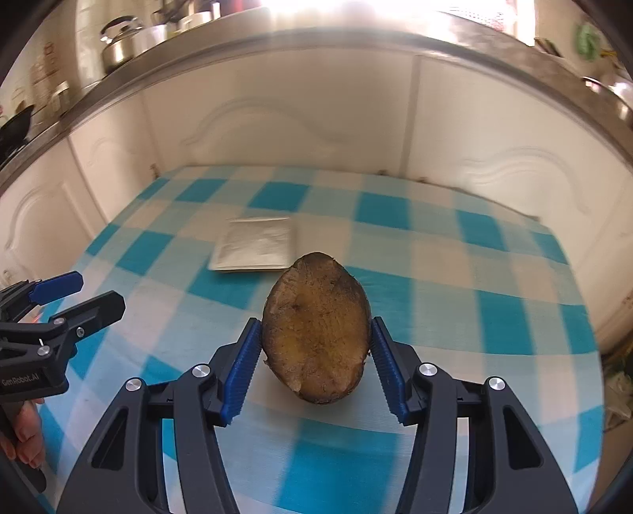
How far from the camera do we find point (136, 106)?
26.3 cm

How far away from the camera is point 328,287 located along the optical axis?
0.405 feet

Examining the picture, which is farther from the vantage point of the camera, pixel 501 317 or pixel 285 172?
pixel 285 172

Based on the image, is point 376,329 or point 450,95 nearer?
point 376,329

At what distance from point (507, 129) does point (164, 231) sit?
15.83 inches

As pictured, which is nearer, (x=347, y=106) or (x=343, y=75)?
(x=343, y=75)

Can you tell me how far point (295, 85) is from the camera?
0.23 metres

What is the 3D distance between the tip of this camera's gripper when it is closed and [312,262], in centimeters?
3.7

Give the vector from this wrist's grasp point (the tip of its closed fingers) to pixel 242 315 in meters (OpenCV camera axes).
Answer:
(-0.052, -0.001, 0.027)

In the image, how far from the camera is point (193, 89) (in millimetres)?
240

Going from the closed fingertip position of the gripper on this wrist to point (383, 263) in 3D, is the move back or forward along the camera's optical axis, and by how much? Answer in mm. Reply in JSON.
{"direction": "forward", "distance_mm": 58}

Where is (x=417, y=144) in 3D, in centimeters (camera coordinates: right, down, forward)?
(11.6, -13.8, 24.4)

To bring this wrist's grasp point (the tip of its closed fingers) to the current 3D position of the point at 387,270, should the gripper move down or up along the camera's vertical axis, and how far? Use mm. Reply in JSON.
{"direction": "up", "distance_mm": 30}

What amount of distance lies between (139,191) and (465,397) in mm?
607

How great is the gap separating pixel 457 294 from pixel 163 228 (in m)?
0.29

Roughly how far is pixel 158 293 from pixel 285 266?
110mm

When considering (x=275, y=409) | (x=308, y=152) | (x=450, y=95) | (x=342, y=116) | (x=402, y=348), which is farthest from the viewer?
(x=308, y=152)

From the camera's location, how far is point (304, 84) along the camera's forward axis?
8.77 inches

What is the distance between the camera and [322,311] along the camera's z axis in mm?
116

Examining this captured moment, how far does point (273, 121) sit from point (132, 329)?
0.27 m

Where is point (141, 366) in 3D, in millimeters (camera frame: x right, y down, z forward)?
(-121, 71, 123)

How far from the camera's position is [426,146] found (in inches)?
9.54

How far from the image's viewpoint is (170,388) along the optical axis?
0.07 metres

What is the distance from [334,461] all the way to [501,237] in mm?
256

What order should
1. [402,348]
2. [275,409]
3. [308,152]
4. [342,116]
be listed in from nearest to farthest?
[402,348] < [275,409] < [342,116] < [308,152]

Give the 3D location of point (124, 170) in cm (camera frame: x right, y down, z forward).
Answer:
(-42.6, -20.2, 38.1)

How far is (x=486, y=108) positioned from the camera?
180 mm
